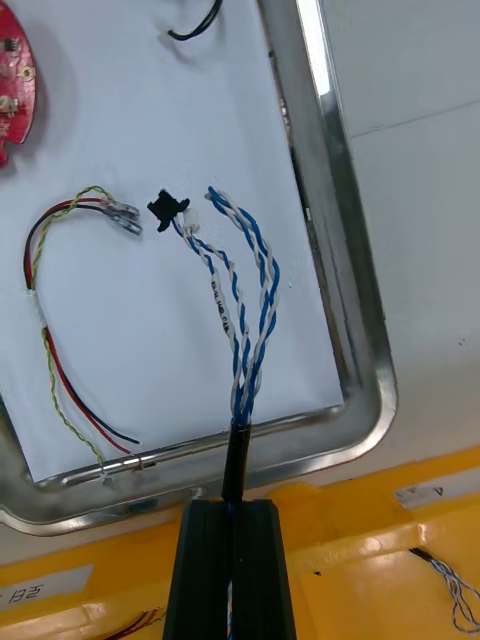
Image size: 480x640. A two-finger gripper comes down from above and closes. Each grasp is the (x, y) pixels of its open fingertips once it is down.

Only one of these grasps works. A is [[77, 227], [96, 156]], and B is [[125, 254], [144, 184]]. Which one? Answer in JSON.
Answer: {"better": "B", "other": "slips"}

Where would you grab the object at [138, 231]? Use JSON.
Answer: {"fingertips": [[109, 242], [130, 185]]}

